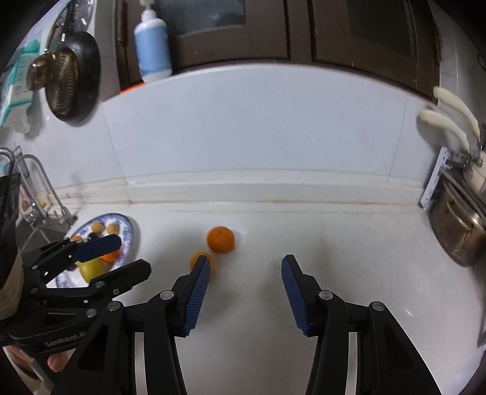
**Question:** How wide must the gripper open to fit around the orange at (220, 239) in cm?
**Answer:** about 4.1cm

**Question:** Report the depth value at the yellow fruit at (90, 269). [cm]
**Answer:** about 20.1cm

